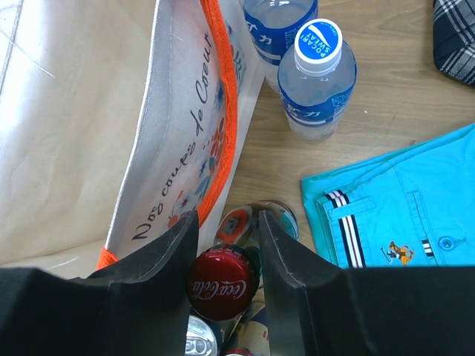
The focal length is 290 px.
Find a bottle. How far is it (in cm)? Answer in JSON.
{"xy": [317, 70], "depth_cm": 19.1}
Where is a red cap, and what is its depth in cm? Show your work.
Location: (223, 283)
Edges: (190, 302), (252, 265)
Size in pixels = √((252 - 190)² + (302 - 265)²) = 72 px
Actual size ≈ 2.8 cm
Depth = focal length · actual size / size in pixels = 290 · 2.8 / 72 = 11.3 cm
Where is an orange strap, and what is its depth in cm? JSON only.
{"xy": [211, 10], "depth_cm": 19.4}
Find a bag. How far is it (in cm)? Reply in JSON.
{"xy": [79, 81], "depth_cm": 26.8}
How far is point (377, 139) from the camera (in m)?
0.364
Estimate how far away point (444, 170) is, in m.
0.319
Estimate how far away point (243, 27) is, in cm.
29.7
